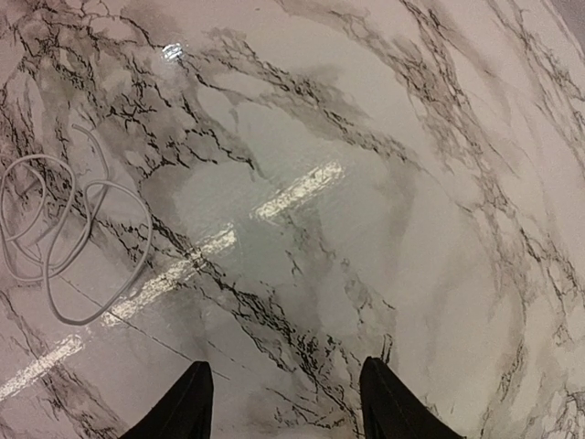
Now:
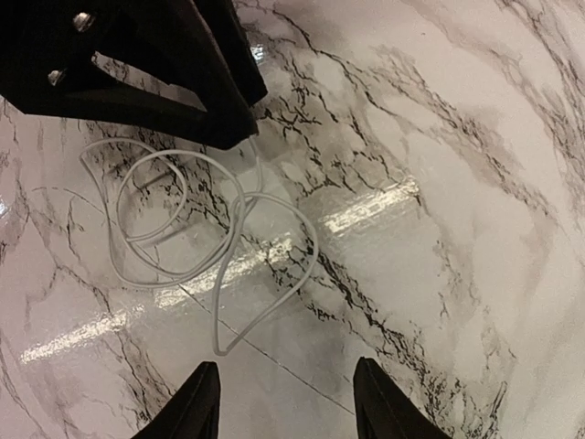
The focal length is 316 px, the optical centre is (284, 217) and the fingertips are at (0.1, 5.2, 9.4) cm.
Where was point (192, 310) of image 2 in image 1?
[71, 296]
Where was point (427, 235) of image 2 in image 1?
[264, 197]
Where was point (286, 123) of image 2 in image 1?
[127, 115]
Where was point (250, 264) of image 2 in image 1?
[109, 246]
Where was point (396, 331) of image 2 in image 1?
[248, 293]
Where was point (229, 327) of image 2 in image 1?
[101, 305]
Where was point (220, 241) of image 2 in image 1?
[82, 230]
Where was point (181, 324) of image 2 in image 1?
[66, 310]
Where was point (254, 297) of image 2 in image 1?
[116, 275]
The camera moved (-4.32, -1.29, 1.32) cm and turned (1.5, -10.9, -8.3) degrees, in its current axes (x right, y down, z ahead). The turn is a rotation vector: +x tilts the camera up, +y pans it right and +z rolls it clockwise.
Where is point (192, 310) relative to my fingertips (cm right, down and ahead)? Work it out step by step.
Match in image 1: (71, 296)
Lens distortion: too large to triangulate
Estimated depth ≈ 13.3 cm
Right of the camera ≈ -4.1 cm
Down from the camera ≈ 4.2 cm
From the fingertips = (right, down, depth) − fingertips = (-4.1, 4.2, 13.3) − (0.1, 5.2, 9.4) = (-4.2, -1.0, 3.9) cm
Between the fingers? no
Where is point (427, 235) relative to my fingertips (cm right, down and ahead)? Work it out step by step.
Match in image 1: (264, 197)
Lens distortion: too large to triangulate
Estimated depth ≈ 12.8 cm
Right of the camera ≈ 6.2 cm
Down from the camera ≈ 0.8 cm
From the fingertips = (right, down, depth) − fingertips = (6.2, 0.8, 12.8) − (0.1, 5.2, 9.4) = (6.1, -4.4, 3.4) cm
Between the fingers? no
